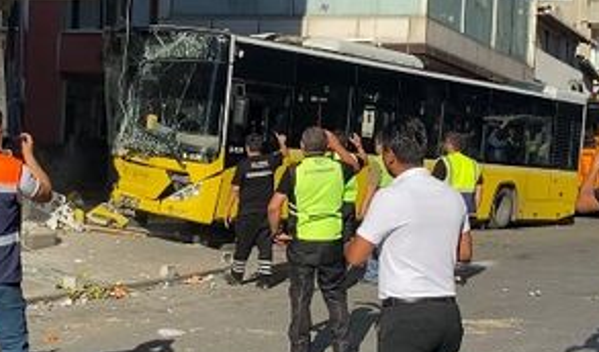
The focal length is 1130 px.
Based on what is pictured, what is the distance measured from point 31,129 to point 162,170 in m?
16.0

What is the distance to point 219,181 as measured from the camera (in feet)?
53.6

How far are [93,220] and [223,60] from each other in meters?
3.42

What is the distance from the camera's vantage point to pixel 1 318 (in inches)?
257

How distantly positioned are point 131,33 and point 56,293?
6.23 metres

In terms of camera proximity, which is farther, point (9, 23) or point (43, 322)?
point (9, 23)

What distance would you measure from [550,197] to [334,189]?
1764 centimetres

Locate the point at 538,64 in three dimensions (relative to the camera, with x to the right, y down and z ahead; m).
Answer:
(8.53, -3.98, 39.99)

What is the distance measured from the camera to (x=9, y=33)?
19.6 metres

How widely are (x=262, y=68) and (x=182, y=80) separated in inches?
47.8

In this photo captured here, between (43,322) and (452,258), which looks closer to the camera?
(452,258)

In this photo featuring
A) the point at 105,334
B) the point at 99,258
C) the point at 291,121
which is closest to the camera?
the point at 105,334

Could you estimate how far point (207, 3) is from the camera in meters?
28.3

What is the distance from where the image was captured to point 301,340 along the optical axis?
28.9ft

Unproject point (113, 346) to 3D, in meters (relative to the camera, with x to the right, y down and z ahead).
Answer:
(-1.56, 1.43, 9.54)

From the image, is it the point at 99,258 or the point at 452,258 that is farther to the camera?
the point at 99,258

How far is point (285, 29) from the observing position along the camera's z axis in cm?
2746

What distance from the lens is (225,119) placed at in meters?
16.3

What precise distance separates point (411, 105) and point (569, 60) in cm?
2785

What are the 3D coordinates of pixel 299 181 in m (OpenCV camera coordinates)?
(0.00, 0.04, 8.92)

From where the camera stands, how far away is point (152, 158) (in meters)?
16.8

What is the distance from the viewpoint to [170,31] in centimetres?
1689

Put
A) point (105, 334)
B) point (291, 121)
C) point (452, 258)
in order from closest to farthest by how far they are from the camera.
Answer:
point (452, 258) → point (105, 334) → point (291, 121)
